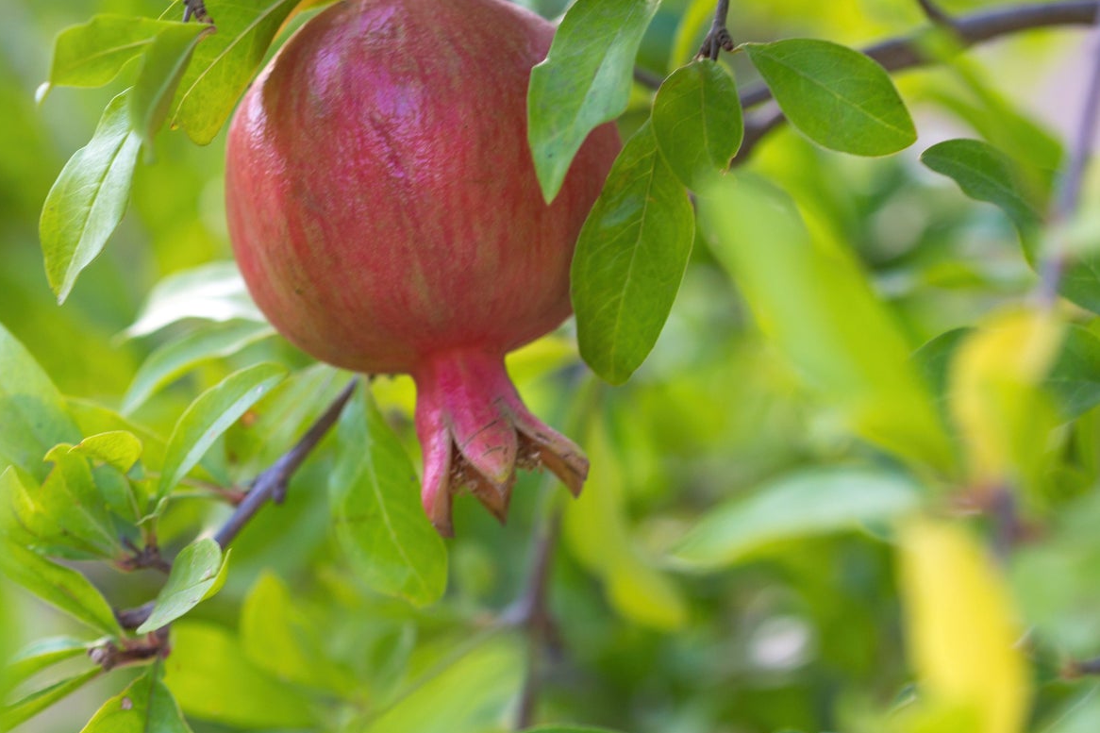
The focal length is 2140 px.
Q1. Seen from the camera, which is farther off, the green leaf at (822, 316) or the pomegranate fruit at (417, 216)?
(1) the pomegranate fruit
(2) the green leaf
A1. 1

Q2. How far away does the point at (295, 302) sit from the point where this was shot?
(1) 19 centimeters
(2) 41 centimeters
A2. 2

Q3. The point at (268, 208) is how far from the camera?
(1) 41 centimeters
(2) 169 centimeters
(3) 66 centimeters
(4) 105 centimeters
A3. 1

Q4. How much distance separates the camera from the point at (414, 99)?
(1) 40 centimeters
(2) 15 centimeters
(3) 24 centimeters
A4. 1

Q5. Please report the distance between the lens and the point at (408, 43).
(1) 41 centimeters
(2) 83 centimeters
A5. 1

